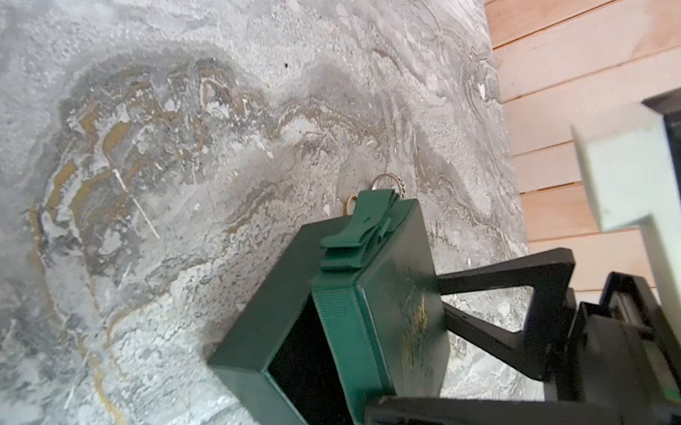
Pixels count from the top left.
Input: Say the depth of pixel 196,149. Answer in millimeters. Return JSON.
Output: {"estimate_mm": 170}
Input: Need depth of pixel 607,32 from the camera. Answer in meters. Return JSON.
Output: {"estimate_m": 0.501}
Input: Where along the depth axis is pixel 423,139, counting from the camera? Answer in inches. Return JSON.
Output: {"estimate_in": 13.3}
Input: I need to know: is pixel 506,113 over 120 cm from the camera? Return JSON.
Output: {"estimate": false}
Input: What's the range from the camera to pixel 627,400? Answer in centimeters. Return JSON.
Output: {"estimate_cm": 12.7}
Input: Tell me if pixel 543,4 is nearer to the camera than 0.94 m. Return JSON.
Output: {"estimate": true}
